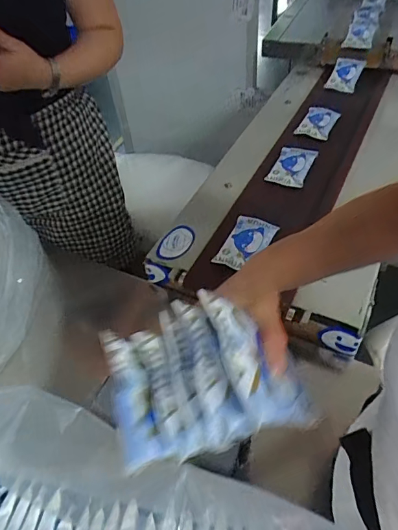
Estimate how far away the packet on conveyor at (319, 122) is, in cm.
111.0
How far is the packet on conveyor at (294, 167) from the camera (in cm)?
98.0
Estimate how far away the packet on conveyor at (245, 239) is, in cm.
80.9
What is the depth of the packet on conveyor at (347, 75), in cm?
127.2
